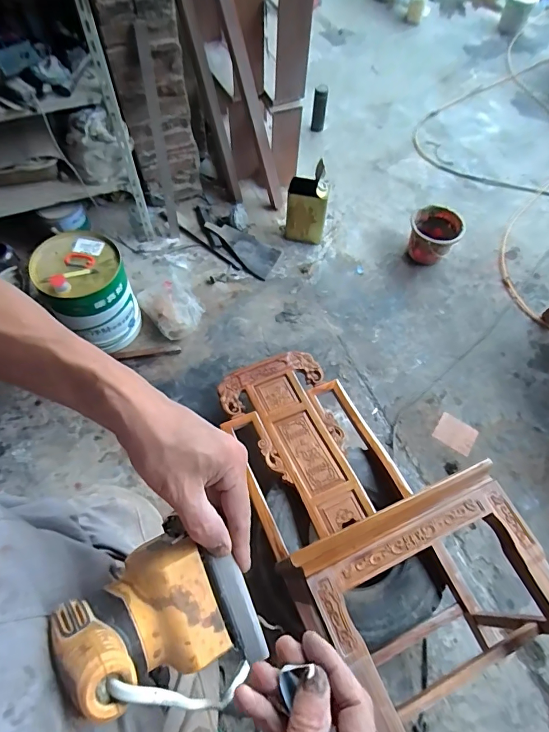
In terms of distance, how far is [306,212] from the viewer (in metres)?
1.640

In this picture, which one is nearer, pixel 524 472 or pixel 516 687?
pixel 516 687

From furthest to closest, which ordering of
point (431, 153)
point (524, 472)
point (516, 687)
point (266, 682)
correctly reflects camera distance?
point (431, 153), point (524, 472), point (516, 687), point (266, 682)

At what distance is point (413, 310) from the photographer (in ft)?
5.442

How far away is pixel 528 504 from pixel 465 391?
408 mm

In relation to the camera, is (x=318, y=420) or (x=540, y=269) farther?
(x=540, y=269)

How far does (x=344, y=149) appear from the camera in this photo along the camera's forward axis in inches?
77.95

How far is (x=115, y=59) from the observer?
131.4cm

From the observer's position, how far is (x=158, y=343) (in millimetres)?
1531

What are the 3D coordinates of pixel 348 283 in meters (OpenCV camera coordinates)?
(0.305, -0.343, 1.731)

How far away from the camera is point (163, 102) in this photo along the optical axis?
1430 millimetres

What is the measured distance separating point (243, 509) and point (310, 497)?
0.856m

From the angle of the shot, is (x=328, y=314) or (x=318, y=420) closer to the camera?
(x=318, y=420)

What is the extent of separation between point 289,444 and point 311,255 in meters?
0.924

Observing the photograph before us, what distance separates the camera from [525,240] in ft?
5.789

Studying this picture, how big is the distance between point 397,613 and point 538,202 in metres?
1.763

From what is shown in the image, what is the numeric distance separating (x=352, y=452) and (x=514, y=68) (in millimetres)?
2299

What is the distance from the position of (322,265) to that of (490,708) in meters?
1.521

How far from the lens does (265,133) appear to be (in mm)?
1720

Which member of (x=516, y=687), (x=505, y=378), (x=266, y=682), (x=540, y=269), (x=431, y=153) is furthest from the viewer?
(x=431, y=153)

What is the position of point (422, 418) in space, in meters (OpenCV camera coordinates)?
(0.515, 0.185, 1.456)

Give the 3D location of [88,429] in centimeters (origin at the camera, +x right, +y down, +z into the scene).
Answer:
(-61.9, 21.0, 139.2)

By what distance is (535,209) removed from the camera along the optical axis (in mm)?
1819
